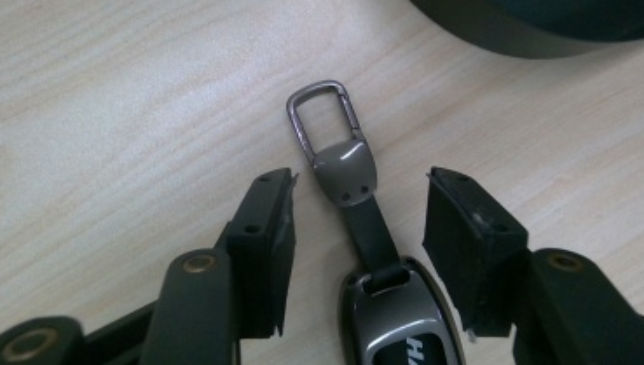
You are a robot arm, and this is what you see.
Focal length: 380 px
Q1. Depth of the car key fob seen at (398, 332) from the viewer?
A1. 12.2 centimeters

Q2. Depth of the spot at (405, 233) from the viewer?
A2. 14.1 centimeters

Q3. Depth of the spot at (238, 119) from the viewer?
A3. 12.9 centimeters

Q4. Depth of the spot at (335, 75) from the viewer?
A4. 13.1 centimeters

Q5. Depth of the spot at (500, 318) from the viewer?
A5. 7.5 centimeters

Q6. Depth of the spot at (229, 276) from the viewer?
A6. 6.5 centimeters

